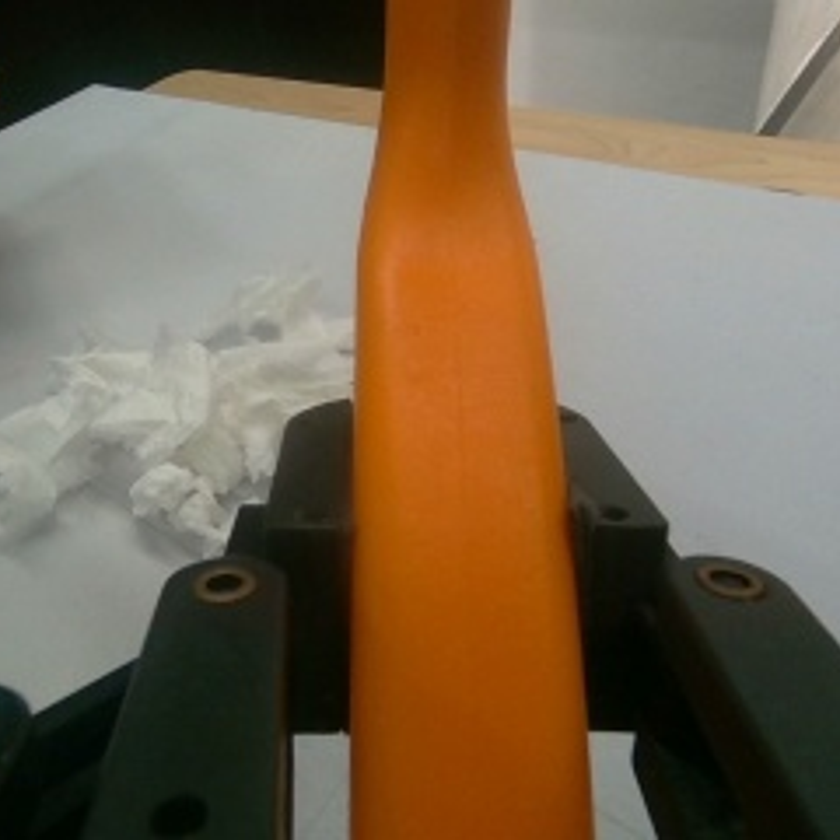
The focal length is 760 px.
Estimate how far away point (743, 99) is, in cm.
156.0
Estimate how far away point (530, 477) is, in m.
0.08
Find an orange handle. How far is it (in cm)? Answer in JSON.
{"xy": [470, 694], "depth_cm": 7.0}
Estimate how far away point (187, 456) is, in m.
0.25
